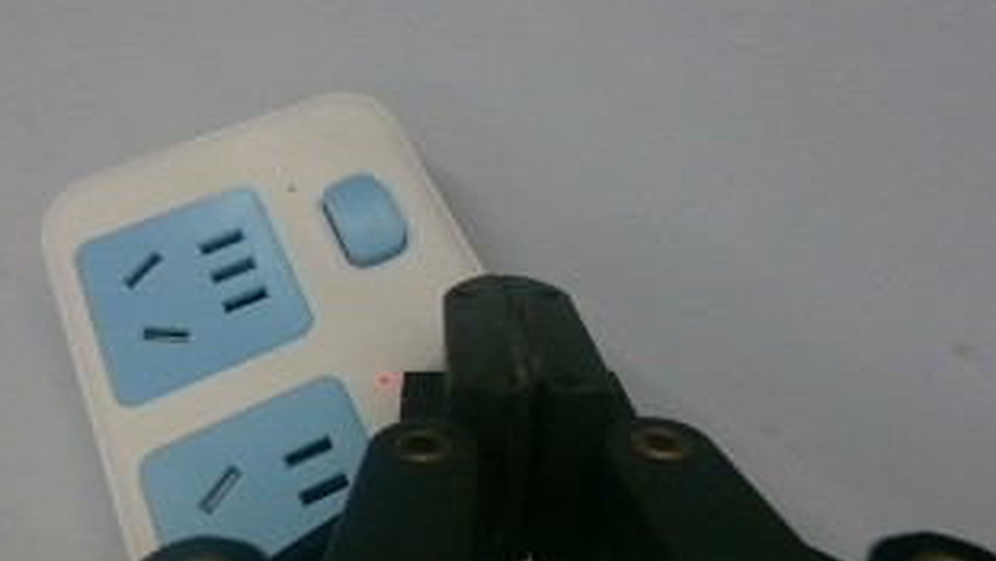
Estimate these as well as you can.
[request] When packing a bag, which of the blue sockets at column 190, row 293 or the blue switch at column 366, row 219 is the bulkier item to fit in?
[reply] the blue sockets
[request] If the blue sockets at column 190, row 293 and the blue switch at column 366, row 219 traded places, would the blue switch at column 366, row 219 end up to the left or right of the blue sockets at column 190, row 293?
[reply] left
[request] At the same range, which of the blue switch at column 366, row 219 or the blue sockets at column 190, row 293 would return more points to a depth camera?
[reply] the blue sockets
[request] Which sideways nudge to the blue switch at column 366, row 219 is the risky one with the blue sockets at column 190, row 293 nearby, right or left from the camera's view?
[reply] left
